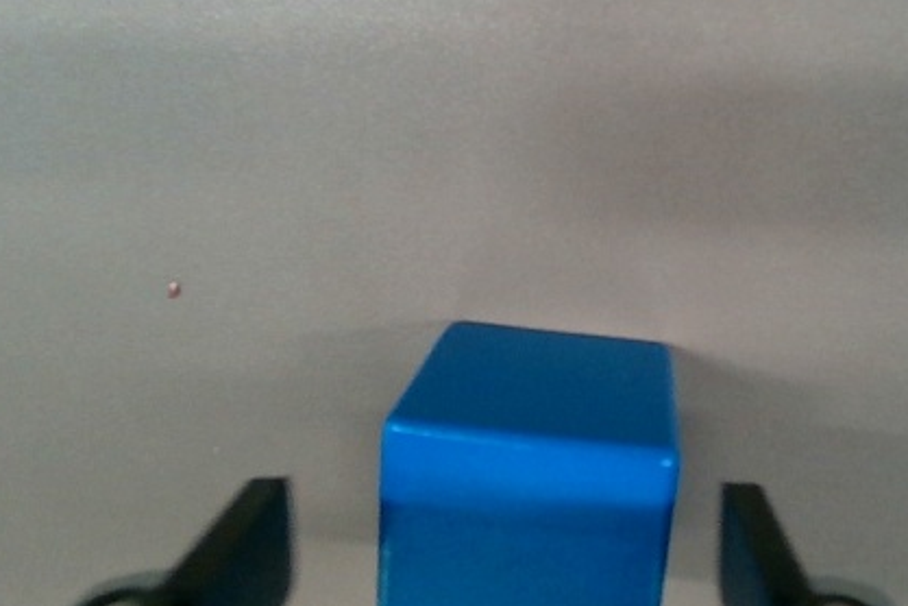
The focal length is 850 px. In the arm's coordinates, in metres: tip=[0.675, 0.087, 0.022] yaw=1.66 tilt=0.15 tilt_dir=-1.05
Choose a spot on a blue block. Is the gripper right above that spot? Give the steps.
Blue block: pixel (528, 508)
Spot straight below the gripper: (513, 513)
Error right in the picture ≈ 0.009 m
Error up in the picture ≈ 0.017 m
Picture right, in the arm's axes = (cos(yaw), sin(yaw)) = (cos(1.66), sin(1.66)) = (-0.089, 0.996)
Picture up, in the arm's axes = (-sin(yaw), cos(yaw)) = (-0.996, -0.089)
Move = error right × picture right + error up × picture up = 0.009 × (-0.089, 0.996) + 0.017 × (-0.996, -0.089) = (-0.018, 0.007) m
New position = tip + move = (0.675, 0.087) + (-0.018, 0.007) = (0.657, 0.094) m
Distance to move = √((-0.018)² + 0.007²) = 0.019 m
Lined up (within 0.02 m)? 0.019 < 0.02, so yes
